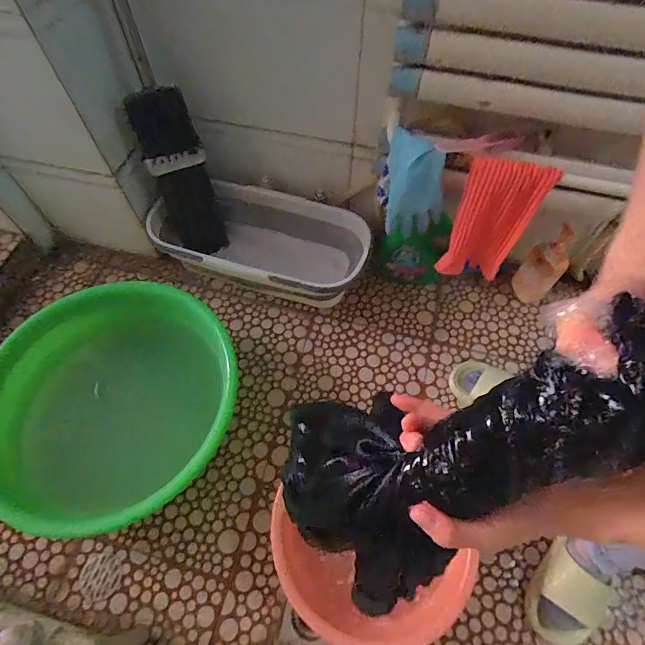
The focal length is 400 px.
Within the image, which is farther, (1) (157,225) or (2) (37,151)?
(1) (157,225)

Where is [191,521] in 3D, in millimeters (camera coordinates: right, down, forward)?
(-264, 403, 800)

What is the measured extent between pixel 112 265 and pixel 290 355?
0.57m

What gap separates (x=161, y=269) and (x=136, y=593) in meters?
0.76

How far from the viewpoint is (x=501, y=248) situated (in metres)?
0.77

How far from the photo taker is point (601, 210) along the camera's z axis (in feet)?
2.67

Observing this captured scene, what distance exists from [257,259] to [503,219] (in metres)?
0.63

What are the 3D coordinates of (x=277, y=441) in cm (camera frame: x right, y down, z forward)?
(-9.9, 26.6, 88.3)

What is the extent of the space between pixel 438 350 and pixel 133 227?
33.87 inches

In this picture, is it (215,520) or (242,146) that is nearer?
(215,520)

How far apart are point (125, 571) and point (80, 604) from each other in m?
0.09

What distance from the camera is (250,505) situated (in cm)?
81.9

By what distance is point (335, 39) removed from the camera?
761mm

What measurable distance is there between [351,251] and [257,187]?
0.975 feet

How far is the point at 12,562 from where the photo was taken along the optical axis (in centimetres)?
76.2

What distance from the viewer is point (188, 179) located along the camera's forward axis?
957mm

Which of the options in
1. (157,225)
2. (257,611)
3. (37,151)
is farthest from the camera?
(157,225)

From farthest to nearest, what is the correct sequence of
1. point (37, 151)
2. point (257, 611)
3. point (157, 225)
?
1. point (157, 225)
2. point (37, 151)
3. point (257, 611)

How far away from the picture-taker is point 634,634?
0.73m

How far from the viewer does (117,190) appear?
92.6 centimetres

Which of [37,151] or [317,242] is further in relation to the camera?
[317,242]

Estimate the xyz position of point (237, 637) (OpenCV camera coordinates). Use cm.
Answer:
(-15.5, 57.4, 72.0)

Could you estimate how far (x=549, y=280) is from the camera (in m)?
0.96
